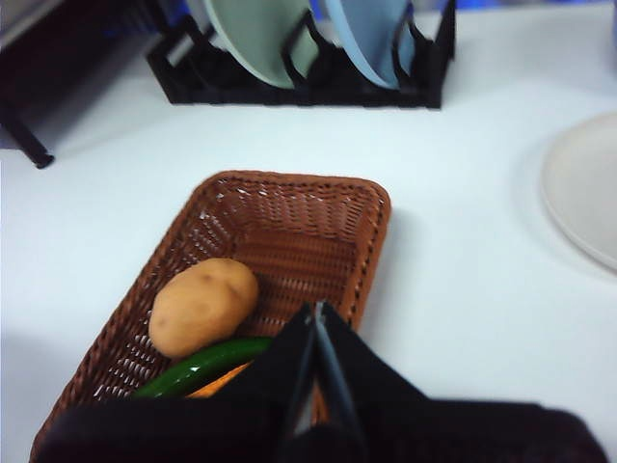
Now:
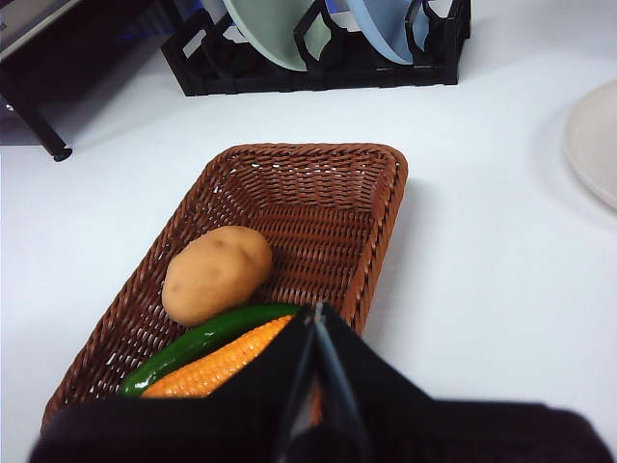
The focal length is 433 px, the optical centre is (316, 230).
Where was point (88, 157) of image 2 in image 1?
[72, 166]
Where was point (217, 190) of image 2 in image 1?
[203, 216]
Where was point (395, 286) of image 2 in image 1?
[376, 319]
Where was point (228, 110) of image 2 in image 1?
[214, 122]
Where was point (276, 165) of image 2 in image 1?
[263, 192]
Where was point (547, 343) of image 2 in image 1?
[516, 382]
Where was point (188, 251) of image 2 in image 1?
[174, 284]
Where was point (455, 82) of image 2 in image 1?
[438, 106]
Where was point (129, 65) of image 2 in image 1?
[112, 65]
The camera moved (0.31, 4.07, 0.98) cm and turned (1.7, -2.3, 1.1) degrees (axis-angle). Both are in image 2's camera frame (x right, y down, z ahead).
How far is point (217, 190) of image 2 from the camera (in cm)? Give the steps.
Match in image 1: (203, 216)
Lens distortion: small
Corrected for the turn = (203, 216) rotated by (-1.7, 2.3, -1.1) degrees = (221, 231)
Parallax in y = 231 − 190 = 41 px
Pixels from centre = 231 − 230 = 1 px
Depth = (focal length × move down − pixels from centre × move ahead) / parallax = (433 × 4.07 − 1 × 0.98) / 41 = (1762.31 − 0.98) / 41 = 1761.33 / 41 = 43.0 cm
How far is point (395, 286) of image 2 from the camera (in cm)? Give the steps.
Match in image 1: (376, 319)
Lens distortion: small
Corrected for the turn = (376, 319) rotated by (-1.7, 2.3, -1.1) degrees = (396, 332)
Parallax in y = 332 − 286 = 46 px
Pixels from centre = 332 − 230 = 102 px
Depth = (focal length × move down − pixels from centre × move ahead) / parallax = (433 × 4.07 − 102 × 0.98) / 46 = (1762.31 − 99.96) / 46 = 1662.35 / 46 = 36.1 cm
